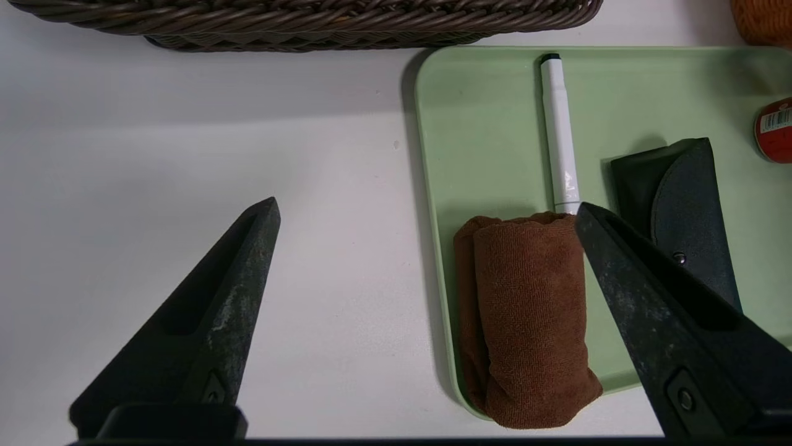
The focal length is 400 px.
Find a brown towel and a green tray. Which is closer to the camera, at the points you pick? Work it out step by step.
Brown towel: at (532, 381), depth ≈ 23.2 cm
Green tray: at (656, 96), depth ≈ 34.1 cm
Depths: 23.2 < 34.1
Answer: brown towel
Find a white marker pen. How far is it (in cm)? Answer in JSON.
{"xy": [554, 88], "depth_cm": 30.3}
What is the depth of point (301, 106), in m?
0.274
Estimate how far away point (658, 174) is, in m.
0.300
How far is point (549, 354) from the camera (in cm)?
23.2
